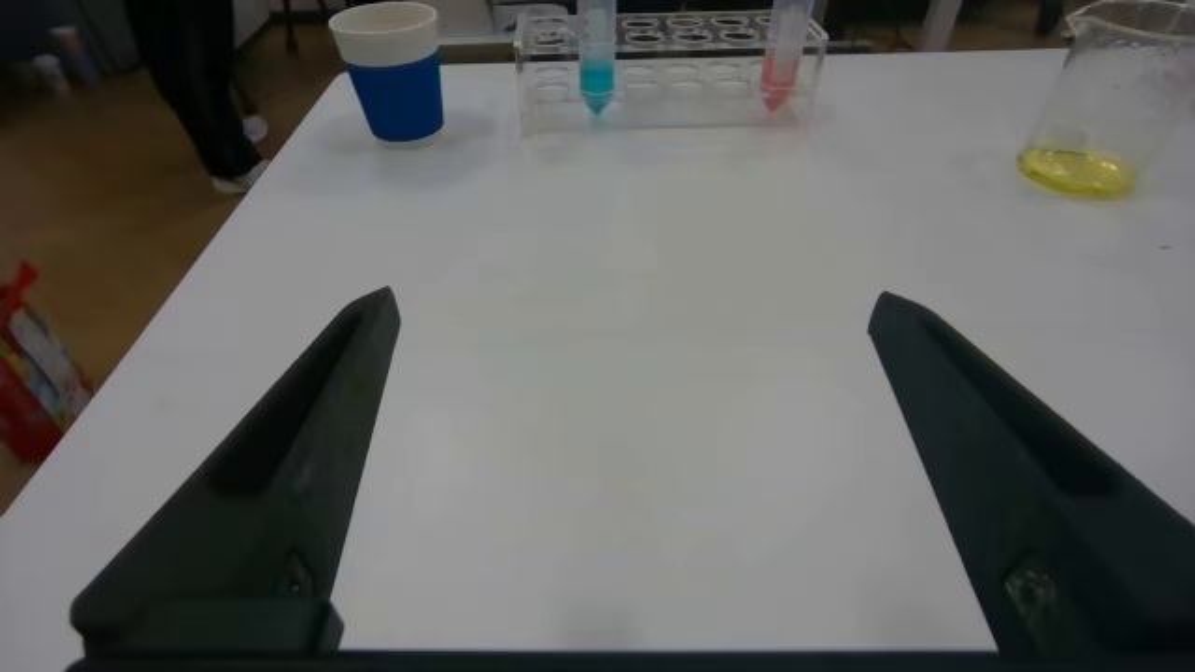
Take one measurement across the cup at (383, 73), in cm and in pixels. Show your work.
Real span ≈ 6.5 cm
Endpoints: (349, 76), (439, 69)
Apparent span = √((439 - 349)² + (76 - 69)²) = 90 px
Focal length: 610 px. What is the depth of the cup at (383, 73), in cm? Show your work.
Depth = focal length × real span / apparent span = 610 × 6.5 / 90 = 44.1 cm
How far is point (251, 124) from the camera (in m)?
2.119
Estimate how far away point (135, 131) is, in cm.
218.9
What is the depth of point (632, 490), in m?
0.256
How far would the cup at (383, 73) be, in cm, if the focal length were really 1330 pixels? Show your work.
Depth = focal length × real span / apparent span = 1330 × 6.5 / 90 = 96.1 cm
